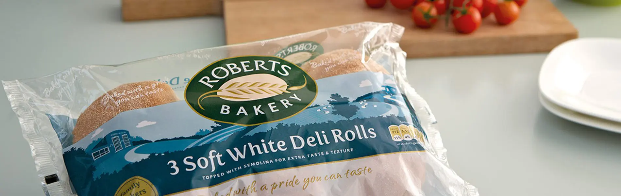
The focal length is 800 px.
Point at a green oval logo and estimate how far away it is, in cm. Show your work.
Pixel: (251, 90)
Endpoints: (185, 93), (315, 88)
Size in the image = √((315 − 185)² + (93 − 88)²) = 130 px
True size ≈ 10.2 cm
Distance = focal length × true size / size in the image = 800 × 10.2 / 130 = 62.8 cm
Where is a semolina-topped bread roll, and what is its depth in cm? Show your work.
Pixel: (122, 104)
Endpoints: (73, 129), (167, 85)
Size in the image = √((167 − 73)² + (129 − 85)²) = 104 px
True size ≈ 8.0 cm
Distance = focal length × true size / size in the image = 800 × 8.0 / 104 = 61.5 cm
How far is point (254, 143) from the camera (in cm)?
58.8
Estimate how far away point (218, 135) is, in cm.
59.0
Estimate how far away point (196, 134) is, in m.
0.589
